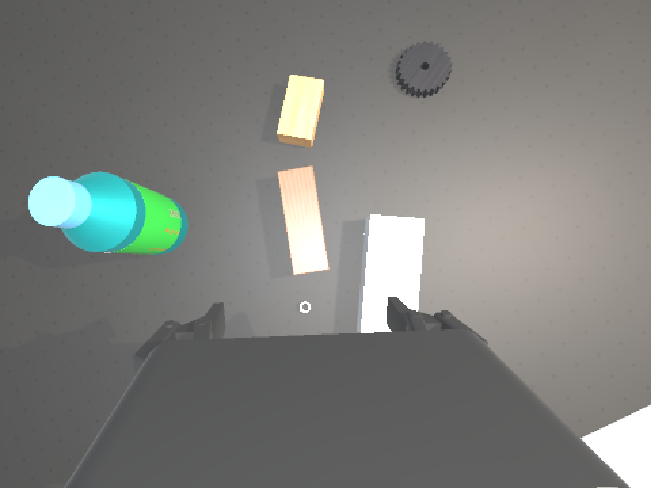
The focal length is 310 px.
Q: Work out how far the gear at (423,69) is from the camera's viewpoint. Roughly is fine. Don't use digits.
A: Three hundred eleven millimetres
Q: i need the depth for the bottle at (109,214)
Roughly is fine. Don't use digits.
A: One hundred ninety-seven millimetres
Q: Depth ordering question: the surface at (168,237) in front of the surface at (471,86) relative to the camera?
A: Yes
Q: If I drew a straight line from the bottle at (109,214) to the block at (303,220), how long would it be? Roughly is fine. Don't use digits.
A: One hundred forty-five millimetres
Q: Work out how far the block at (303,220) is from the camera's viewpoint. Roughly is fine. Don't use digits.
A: Two hundred seventy-two millimetres
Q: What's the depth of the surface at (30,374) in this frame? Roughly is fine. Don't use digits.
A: Two hundred eighty-seven millimetres
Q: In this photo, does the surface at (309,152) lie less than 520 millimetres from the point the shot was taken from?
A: Yes
